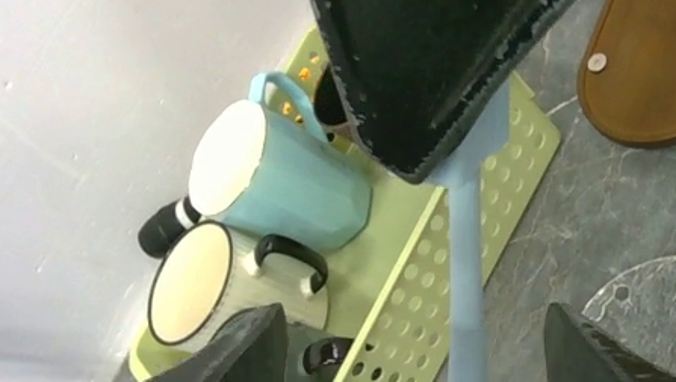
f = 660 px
Q1. I want to know how far pixel (2,302) is from the camera.
1. 63.0 cm
2. 14.7 cm
3. 30.4 cm
4. 7.1 cm
A1. 1. 63.0 cm

Q2. I'd like to know the distance between pixel (410,5) and pixel (2,302).
1. 34.4 cm
2. 18.5 cm
3. 118.9 cm
4. 63.9 cm
A2. 4. 63.9 cm

Q3. Taking depth into account, what's the distance between pixel (336,8) and pixel (55,74)?
1. 28.0 cm
2. 56.1 cm
A3. 2. 56.1 cm

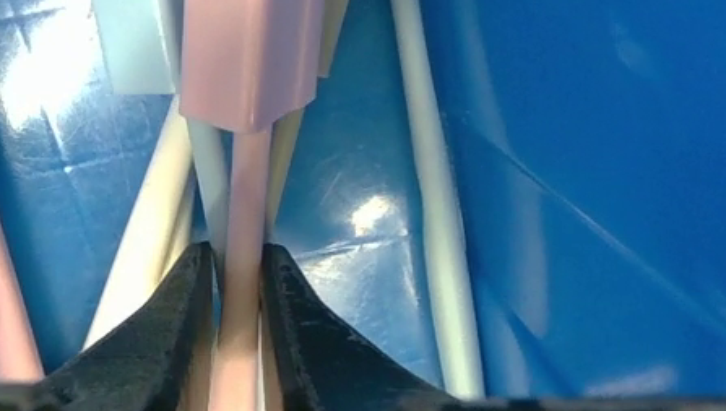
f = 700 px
Q4. I want to know how far pixel (692,356) is from the camera.
1. 8.5 cm
2. 4.1 cm
A4. 1. 8.5 cm

Q5. I'd like to know the distance between pixel (340,392) and the pink toothbrush at pixel (247,44).
1. 1.2 cm
2. 4.9 cm
3. 2.5 cm
A5. 2. 4.9 cm

Q6. Taking depth into account, what's the distance between pixel (692,356) and pixel (470,77)?
1. 11.0 cm
2. 4.0 cm
3. 6.6 cm
A6. 3. 6.6 cm

